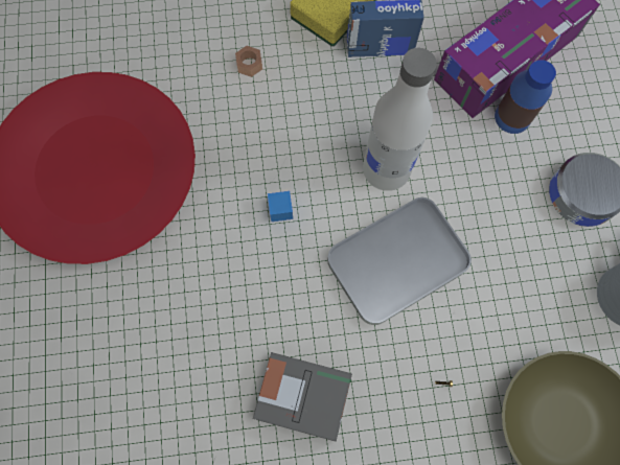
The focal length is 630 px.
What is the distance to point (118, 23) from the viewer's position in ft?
2.746

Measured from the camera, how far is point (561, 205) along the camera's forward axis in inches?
29.07

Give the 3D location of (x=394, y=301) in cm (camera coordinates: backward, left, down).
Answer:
(-72.0, -9.8, 8.0)

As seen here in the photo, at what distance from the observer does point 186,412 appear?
68.3cm

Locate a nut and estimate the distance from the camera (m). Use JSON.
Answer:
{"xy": [249, 54], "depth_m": 0.815}

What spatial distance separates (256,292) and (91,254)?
0.195 metres

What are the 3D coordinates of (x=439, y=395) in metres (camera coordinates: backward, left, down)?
(-0.691, -0.144, 0.181)

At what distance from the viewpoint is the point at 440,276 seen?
2.394ft

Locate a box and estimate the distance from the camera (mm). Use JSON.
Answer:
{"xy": [384, 27], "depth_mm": 766}

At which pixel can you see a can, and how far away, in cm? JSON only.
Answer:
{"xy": [589, 189], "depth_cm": 73.0}

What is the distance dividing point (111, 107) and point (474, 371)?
1.783 ft

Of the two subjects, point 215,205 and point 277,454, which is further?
point 215,205

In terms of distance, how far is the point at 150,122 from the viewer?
2.565ft

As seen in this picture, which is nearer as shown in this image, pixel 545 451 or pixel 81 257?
pixel 545 451

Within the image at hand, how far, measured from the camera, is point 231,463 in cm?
66.7

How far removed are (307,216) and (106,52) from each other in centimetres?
34.9

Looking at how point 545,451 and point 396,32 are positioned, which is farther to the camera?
point 396,32

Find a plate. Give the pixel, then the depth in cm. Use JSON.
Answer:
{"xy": [89, 167], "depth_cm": 76.8}

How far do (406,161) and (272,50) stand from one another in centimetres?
26.3

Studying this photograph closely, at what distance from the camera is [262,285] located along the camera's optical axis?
728 mm

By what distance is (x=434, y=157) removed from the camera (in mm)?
780
